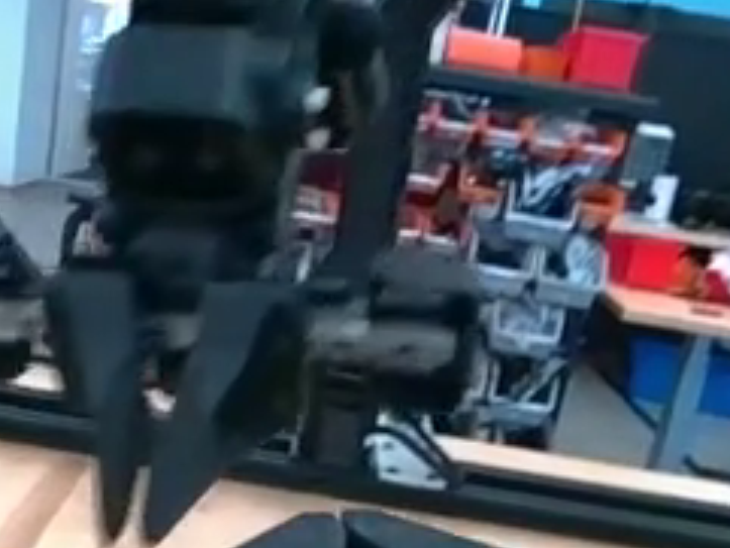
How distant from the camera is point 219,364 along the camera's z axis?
28.2 cm

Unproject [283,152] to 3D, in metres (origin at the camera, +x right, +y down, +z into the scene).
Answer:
(-0.026, -0.037, 0.312)

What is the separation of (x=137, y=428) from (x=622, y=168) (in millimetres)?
2067

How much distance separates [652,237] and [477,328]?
2288 mm

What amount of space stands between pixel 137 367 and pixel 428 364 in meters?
0.093

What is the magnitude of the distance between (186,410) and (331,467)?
452 mm

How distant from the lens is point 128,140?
29.3 centimetres

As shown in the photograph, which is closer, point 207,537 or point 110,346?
point 110,346

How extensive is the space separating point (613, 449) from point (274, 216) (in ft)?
9.975

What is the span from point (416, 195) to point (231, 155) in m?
2.009

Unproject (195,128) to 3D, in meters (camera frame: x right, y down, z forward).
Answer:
(-0.050, -0.042, 0.288)

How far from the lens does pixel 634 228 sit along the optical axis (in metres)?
2.511

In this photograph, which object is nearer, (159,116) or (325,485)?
(159,116)

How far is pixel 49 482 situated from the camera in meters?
0.634

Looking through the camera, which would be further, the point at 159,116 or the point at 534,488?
the point at 534,488

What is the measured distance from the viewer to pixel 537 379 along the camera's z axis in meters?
2.288

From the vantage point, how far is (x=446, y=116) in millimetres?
2228

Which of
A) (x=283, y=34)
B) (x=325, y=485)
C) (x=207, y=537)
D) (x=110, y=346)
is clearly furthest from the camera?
(x=325, y=485)

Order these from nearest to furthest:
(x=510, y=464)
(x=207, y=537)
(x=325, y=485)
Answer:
(x=207, y=537) < (x=325, y=485) < (x=510, y=464)

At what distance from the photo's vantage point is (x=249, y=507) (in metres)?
0.662

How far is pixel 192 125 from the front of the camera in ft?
0.942

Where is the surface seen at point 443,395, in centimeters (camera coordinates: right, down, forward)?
(2.5, 4.0, 32.1)

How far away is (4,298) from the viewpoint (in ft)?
1.037
